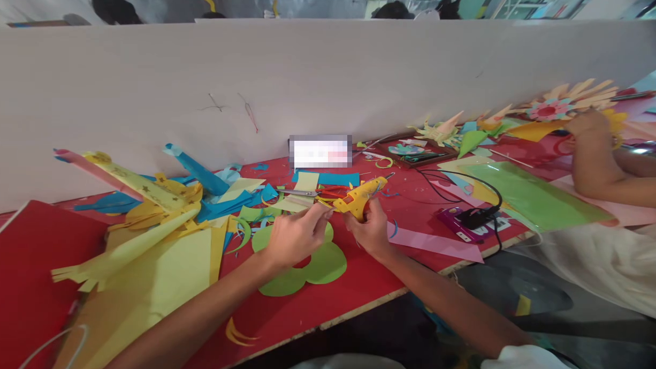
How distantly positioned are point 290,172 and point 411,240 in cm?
41.3

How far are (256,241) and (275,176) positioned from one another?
0.882 ft

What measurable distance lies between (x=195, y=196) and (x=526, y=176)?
1042 millimetres

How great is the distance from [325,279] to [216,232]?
283 mm

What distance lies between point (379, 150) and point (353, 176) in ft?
0.679

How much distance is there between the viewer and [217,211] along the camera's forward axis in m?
0.425

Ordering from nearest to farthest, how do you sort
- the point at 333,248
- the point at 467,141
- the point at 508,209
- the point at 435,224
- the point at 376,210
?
the point at 376,210
the point at 333,248
the point at 435,224
the point at 508,209
the point at 467,141

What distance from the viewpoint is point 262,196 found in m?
0.466

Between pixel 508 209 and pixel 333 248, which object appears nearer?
pixel 333 248

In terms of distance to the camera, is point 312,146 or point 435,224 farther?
point 312,146

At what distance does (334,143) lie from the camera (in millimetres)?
576

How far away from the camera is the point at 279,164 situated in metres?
0.580

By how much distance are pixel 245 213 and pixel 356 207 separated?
0.292 metres

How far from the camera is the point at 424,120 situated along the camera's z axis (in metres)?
0.764

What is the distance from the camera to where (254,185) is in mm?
489

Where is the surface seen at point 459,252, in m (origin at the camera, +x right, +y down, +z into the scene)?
(0.280, 0.194, 0.377)

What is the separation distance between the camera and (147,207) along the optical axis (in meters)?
0.411

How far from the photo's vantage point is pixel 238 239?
366mm

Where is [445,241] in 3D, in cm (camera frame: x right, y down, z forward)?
(26.2, 17.0, 39.6)

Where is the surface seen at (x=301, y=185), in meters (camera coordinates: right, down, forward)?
(-0.082, 0.003, 0.503)

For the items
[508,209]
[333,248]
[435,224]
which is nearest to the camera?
[333,248]

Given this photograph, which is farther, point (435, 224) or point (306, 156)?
point (306, 156)

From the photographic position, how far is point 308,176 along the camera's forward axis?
542 millimetres
